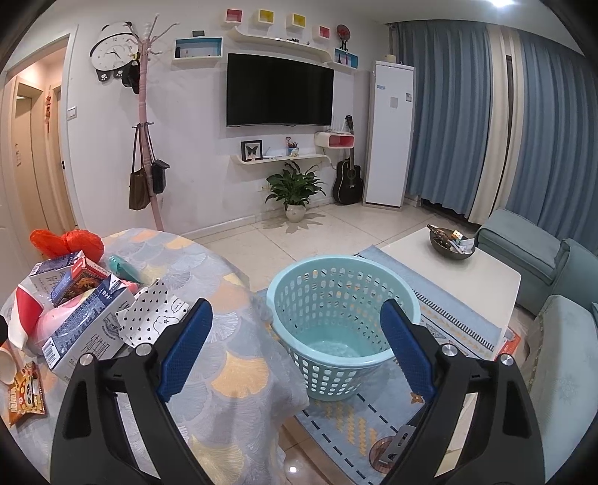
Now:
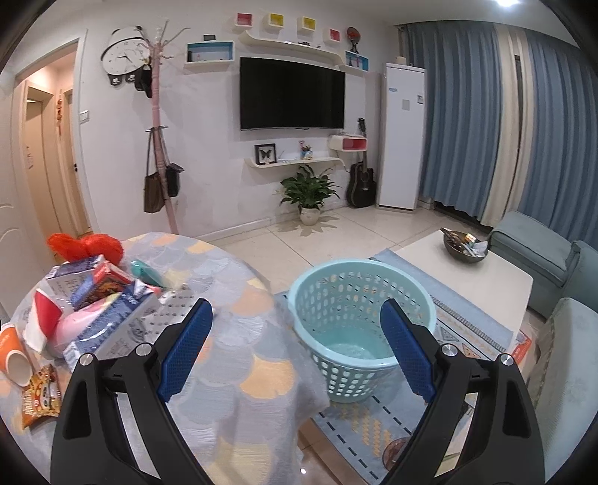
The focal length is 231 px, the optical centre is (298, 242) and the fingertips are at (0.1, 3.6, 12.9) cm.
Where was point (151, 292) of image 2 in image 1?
[124, 287]
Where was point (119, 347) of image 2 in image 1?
[94, 343]
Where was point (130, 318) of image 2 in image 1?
[104, 314]
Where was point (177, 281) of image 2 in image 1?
[154, 277]
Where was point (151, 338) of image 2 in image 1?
[125, 334]
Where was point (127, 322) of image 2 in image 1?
[101, 317]
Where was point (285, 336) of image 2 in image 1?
[260, 333]
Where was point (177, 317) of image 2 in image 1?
[151, 313]
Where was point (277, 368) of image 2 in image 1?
[250, 366]
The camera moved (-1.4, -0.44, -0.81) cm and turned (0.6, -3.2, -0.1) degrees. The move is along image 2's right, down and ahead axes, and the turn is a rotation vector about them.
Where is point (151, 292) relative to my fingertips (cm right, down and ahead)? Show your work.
Match in image 1: (124, 287)
Lens distortion: too large to triangulate
Depth ≈ 18.9 cm
Right of the camera ≈ -14.4 cm
Down from the camera ≈ 4.8 cm
From the fingertips = (right, down, depth) - fingertips = (-14.4, 4.8, 18.9) - (0.1, 3.6, 12.9) = (-14.5, 1.2, 6.0) cm
Between the fingers? no
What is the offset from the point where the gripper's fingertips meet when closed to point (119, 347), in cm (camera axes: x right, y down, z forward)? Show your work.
Match in image 1: (94, 343)
Lens distortion: too large to triangulate
Depth ≈ 14.4 cm
Right of the camera ≈ -16.1 cm
Down from the camera ≈ 9.4 cm
From the fingertips = (right, down, depth) - fingertips = (-16.1, 9.4, 14.4) - (0.1, 3.6, 12.9) = (-16.2, 5.8, 1.5) cm
Between the fingers? no
